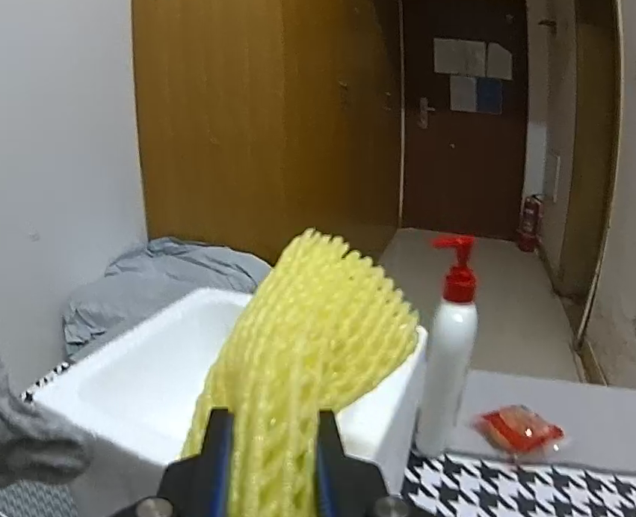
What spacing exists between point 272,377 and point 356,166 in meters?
2.286

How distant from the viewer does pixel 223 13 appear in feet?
4.365

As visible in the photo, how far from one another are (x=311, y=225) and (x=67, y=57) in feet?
3.483

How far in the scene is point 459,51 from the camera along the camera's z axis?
3.373m

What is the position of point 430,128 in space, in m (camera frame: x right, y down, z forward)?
(0.944, -1.091, 3.652)

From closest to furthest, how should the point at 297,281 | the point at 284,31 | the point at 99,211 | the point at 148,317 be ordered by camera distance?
the point at 297,281, the point at 148,317, the point at 284,31, the point at 99,211

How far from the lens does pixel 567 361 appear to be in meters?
1.935

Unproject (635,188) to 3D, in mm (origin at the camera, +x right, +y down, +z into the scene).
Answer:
(1248, -305, 1467)

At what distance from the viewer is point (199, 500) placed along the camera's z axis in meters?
0.077

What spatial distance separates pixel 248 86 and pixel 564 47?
234.9 centimetres

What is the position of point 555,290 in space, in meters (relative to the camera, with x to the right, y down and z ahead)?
(1.551, 0.173, 2.693)

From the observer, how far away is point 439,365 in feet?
1.191

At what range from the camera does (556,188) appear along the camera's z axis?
2900 mm

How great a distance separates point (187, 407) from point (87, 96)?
133.8 cm

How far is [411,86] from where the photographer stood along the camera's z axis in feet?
11.787

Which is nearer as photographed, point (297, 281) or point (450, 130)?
point (297, 281)

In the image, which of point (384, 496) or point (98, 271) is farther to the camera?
point (98, 271)

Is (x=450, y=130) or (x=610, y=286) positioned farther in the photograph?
(x=450, y=130)

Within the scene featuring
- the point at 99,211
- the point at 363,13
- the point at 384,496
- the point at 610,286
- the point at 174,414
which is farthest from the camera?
the point at 363,13

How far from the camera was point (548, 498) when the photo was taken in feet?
1.072

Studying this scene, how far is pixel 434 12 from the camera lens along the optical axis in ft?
10.897

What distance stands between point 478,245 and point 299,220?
2.380 meters

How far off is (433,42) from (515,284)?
2051mm
